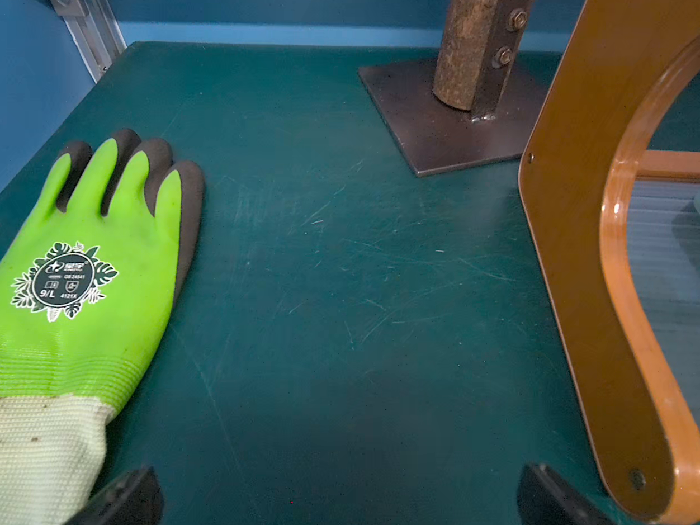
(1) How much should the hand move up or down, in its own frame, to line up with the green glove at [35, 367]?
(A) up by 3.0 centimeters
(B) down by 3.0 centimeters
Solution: B
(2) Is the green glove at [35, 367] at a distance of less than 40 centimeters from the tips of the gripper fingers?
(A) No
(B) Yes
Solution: B
